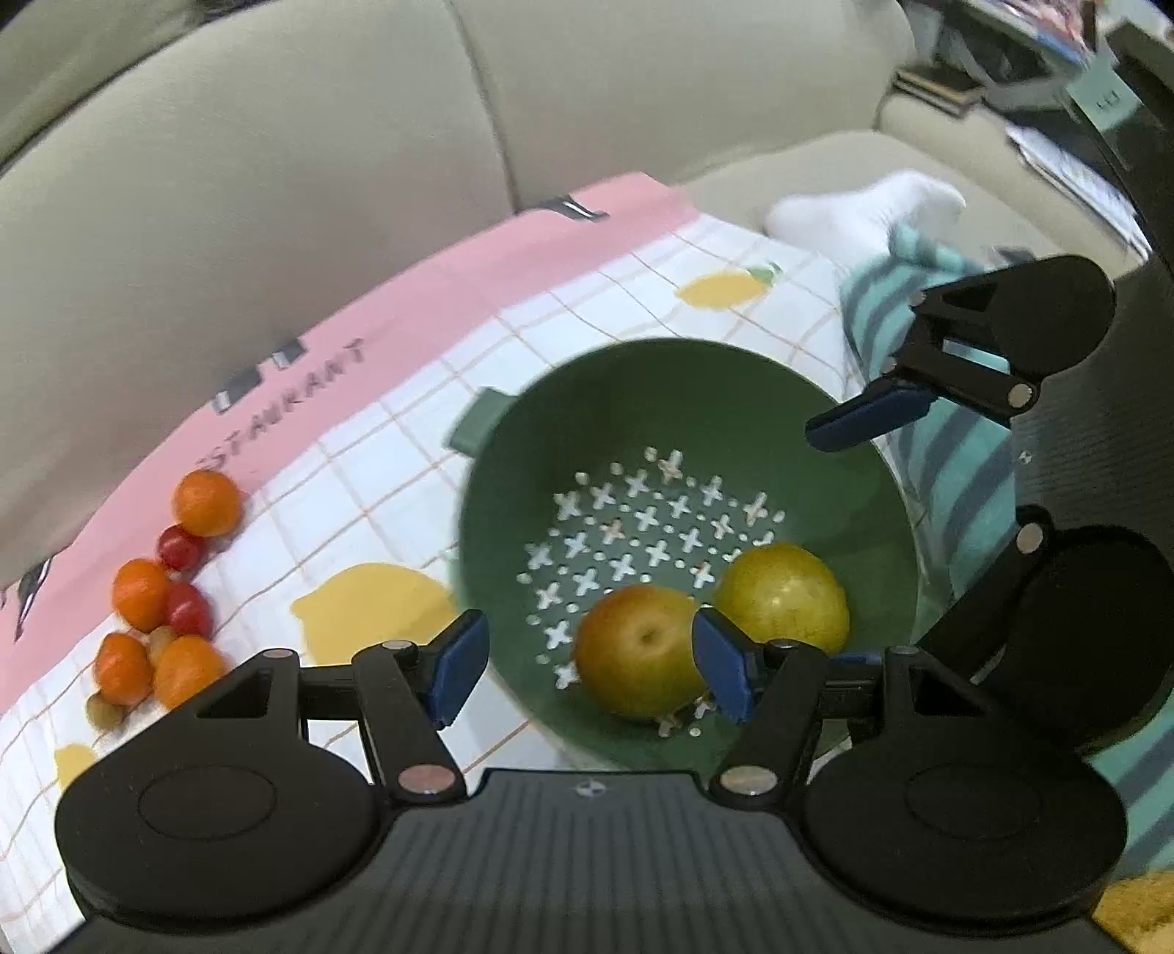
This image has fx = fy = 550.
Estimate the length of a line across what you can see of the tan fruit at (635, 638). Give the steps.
True size ~ 5.4 cm
Opposite edges: (630, 586), (643, 720)
Apparent size = sqrt((643 - 630)**2 + (720 - 586)**2) = 135 px
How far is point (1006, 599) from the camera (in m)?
0.098
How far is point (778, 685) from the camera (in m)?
0.084
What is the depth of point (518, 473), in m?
0.246
